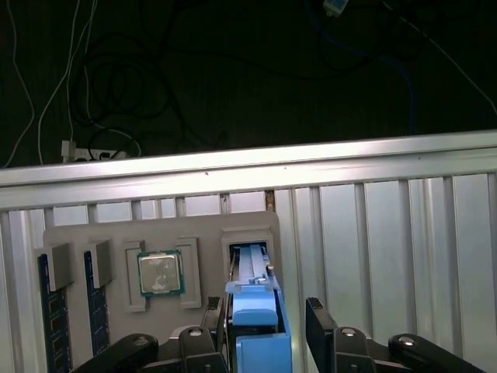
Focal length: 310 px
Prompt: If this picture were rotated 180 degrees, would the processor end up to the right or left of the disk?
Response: right

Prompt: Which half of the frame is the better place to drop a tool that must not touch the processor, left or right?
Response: right

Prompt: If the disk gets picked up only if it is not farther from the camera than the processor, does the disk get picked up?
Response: yes

